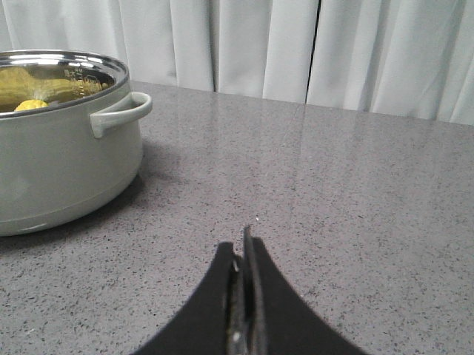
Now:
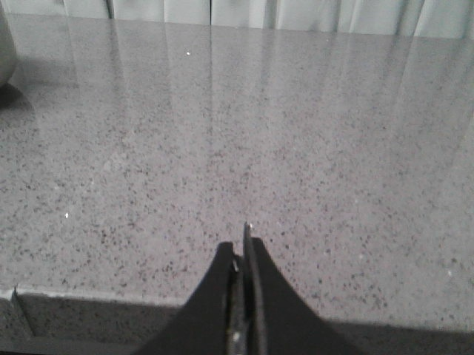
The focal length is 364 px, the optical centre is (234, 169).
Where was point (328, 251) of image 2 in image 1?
out of view
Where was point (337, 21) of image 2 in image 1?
[437, 110]
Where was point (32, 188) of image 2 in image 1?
[152, 310]
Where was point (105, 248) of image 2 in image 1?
out of view
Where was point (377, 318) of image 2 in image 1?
out of view
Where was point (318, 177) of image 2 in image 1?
[410, 340]
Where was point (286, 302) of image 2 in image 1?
on the gripper
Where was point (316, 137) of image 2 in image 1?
[410, 279]
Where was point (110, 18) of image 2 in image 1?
[214, 91]
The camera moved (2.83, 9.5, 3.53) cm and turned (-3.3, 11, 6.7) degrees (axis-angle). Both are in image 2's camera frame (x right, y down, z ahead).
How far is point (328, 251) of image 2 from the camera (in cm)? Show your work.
In image 1: out of view, so can't triangulate
Estimated depth ≈ 21.4 cm
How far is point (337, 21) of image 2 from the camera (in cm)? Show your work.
In image 1: (437, 110)
Lens distortion: small
With the camera's turn undone = (437, 110) rotated by (3.3, -11, -6.7) degrees = (347, 76)
Shift in y = 76 - 21 = 55 px
Pixels from centre = 76 - 169 = -93 px
Depth = (focal length · move down - pixels from centre · move ahead) / shift = (364 · 9.5 - (-93) · 3.53) / 55 = (3458 - (-328.29)) / 55 = 3786.29 / 55 = 68.8 cm
